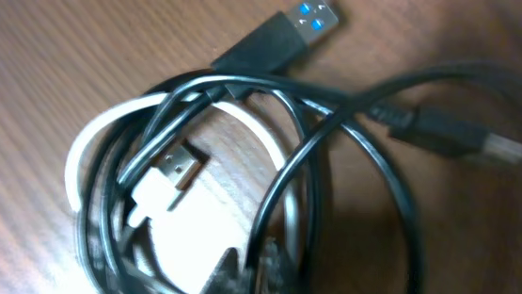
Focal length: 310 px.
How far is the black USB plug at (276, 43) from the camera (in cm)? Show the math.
Real span ≈ 1.6 cm
Endpoints: (261, 24), (291, 62)
Apparent span = √((291 - 261)² + (62 - 24)²) = 48 px
Distance from the camera = focal length · real span / apparent span = 310 · 1.6 / 48 = 10.3 cm
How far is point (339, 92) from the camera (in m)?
0.097
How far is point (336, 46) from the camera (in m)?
0.104
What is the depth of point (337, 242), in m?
0.104
